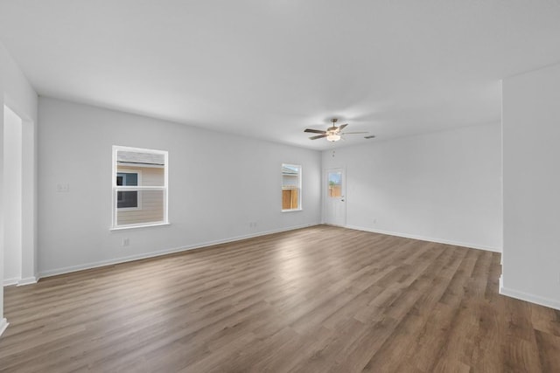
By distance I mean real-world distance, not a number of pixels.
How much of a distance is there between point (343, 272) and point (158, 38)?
3676 mm

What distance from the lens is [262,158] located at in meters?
6.12

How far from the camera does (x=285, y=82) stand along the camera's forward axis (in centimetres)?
288

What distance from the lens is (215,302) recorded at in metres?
2.50

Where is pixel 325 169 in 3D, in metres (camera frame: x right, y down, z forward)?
(1.59, -0.62, 7.77)

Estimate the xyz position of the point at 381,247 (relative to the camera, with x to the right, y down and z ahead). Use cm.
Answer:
(221, 134, 481)

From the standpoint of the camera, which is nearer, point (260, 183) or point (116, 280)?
point (116, 280)

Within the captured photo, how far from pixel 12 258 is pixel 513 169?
669 centimetres

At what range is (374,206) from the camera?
6.49 m

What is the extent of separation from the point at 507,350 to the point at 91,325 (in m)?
3.63

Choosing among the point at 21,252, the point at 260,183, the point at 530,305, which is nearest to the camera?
the point at 530,305

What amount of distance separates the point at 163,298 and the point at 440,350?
9.17 feet

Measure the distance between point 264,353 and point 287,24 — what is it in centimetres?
269

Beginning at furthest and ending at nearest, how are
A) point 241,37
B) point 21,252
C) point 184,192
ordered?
1. point 184,192
2. point 21,252
3. point 241,37

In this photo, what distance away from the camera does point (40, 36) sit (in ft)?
6.57

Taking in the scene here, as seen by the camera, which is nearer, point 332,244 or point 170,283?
point 170,283

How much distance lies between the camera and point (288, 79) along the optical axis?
9.20 feet

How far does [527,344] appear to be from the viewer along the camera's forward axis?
1.84 meters

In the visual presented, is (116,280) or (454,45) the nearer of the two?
(454,45)

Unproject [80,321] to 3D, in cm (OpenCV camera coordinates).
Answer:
(-194, 132, 215)

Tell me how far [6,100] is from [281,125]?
12.5ft

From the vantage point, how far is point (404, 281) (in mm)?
3059

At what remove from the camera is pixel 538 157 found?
8.38ft
